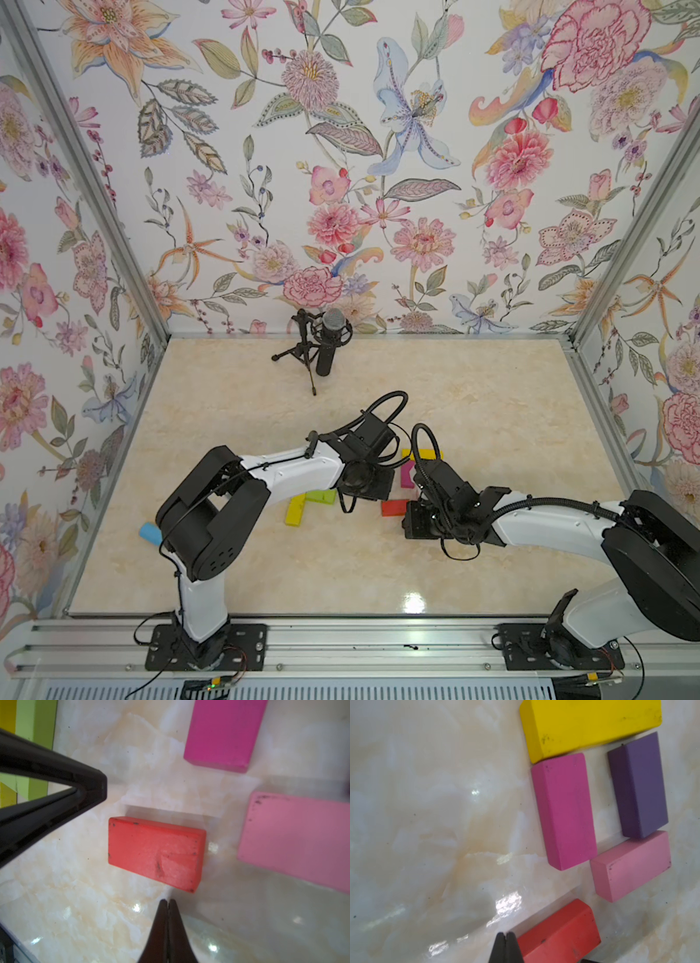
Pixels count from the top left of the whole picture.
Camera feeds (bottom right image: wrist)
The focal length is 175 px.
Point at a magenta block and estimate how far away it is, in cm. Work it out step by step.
Pixel: (565, 811)
Edges: (539, 817), (591, 808)
Size in the image = sqrt((591 - 539)**2 + (817 - 808)**2) = 53 px
Real size ~ 3.1 cm
Depth = focal length * real size / size in the image = 175 * 3.1 / 53 = 10.2 cm
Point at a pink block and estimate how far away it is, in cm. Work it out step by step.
Pixel: (630, 868)
Edges: (594, 884), (669, 845)
Size in the image = sqrt((669 - 594)**2 + (884 - 845)**2) = 85 px
Real size ~ 6.2 cm
Depth = focal length * real size / size in the image = 175 * 6.2 / 85 = 12.8 cm
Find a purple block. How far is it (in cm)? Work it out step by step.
Pixel: (637, 786)
Edges: (631, 741), (648, 835)
Size in the image = sqrt((648 - 631)**2 + (835 - 741)**2) = 96 px
Real size ~ 6.0 cm
Depth = focal length * real size / size in the image = 175 * 6.0 / 96 = 10.9 cm
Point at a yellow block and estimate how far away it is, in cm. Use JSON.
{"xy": [591, 721], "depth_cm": 9.6}
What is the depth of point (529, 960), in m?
0.109
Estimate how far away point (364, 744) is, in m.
0.080
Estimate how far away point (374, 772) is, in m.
0.083
